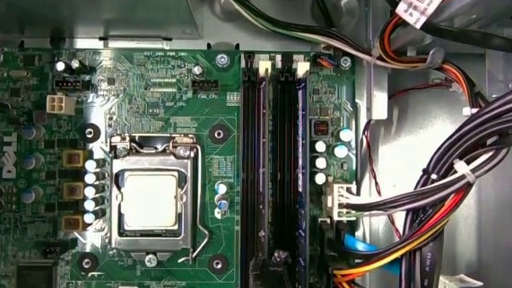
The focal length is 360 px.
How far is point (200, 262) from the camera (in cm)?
20.5
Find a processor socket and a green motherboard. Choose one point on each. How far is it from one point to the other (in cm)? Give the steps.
Processor socket: pixel (150, 199), depth ≈ 20.0 cm
Green motherboard: pixel (167, 95), depth ≈ 20.8 cm
Difference across the image ≈ 6.0 cm
Depth difference = 20.8 - 20.0 = 0.8 cm
Straight-line distance = √(difference across the image² + depth difference²) = √(6.0² + 0.8²) = 6.1 cm
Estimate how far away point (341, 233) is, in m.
0.189
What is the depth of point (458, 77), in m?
0.180
